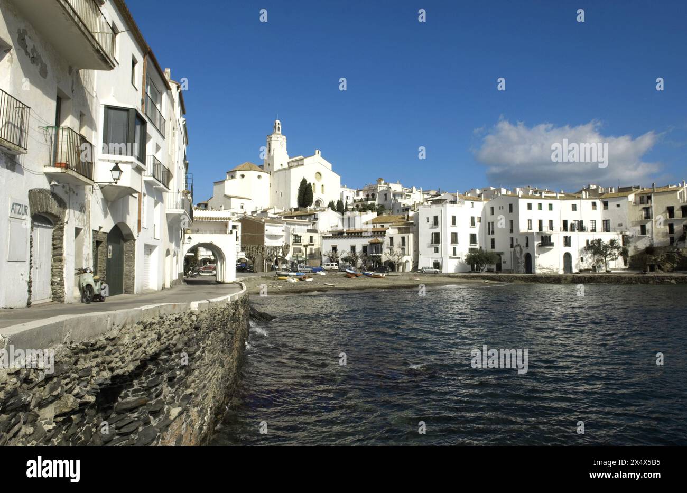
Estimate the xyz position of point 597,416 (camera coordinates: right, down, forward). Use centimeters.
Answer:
(617, 411, 1111)

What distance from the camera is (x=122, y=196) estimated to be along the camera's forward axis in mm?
15766

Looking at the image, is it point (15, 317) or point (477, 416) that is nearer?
point (15, 317)

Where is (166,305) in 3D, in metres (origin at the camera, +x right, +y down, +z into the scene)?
(-3.92, 1.30, 10.12)

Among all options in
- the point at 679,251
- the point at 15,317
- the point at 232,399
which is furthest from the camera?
the point at 679,251

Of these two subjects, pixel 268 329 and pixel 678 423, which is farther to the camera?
pixel 268 329

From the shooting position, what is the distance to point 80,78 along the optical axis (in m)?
12.7

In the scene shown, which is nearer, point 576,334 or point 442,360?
point 442,360

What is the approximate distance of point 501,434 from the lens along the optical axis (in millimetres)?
10000

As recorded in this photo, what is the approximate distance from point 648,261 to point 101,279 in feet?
254

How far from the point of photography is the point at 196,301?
1291 centimetres

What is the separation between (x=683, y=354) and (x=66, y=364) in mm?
20810

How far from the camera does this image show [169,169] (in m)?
26.7

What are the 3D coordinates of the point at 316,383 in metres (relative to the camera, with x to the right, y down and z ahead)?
(-0.82, 4.13, 13.76)

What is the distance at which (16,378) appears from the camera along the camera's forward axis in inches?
177

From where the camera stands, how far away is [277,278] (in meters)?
56.0

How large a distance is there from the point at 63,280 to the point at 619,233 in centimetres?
8052

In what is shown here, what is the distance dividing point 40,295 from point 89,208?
3461 millimetres

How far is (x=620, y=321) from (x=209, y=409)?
2590 centimetres

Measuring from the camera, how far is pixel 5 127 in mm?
8938

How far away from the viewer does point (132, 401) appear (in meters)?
7.30

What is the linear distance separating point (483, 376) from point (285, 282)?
133 ft

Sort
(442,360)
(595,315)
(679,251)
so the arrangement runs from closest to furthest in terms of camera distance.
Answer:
1. (442,360)
2. (595,315)
3. (679,251)
